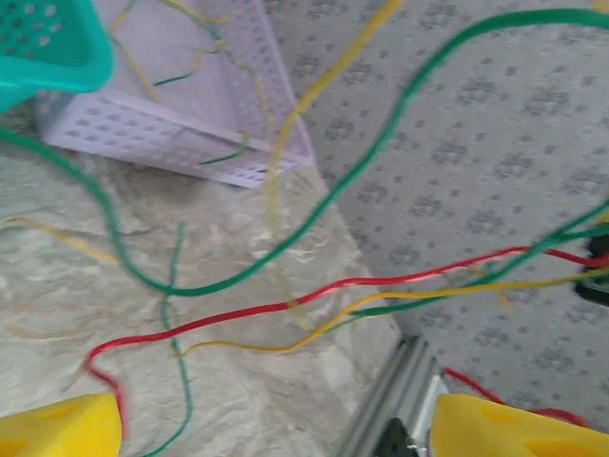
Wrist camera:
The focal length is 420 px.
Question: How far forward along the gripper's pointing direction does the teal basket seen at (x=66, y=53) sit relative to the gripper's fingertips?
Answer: 0.194 m

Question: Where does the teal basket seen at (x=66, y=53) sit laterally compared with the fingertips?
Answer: left by 0.118 m

